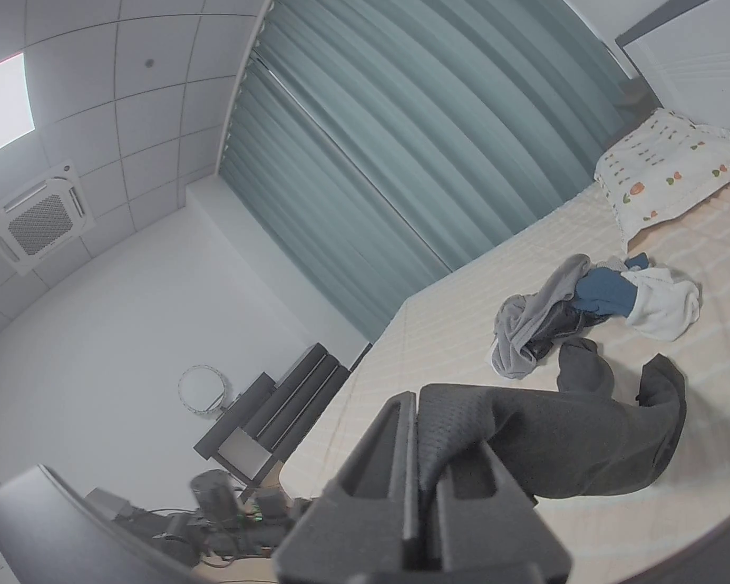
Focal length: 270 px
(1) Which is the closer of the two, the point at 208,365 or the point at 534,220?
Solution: The point at 534,220
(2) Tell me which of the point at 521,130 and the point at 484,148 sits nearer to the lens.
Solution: The point at 521,130
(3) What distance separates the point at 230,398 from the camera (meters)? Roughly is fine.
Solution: ~2.8 meters
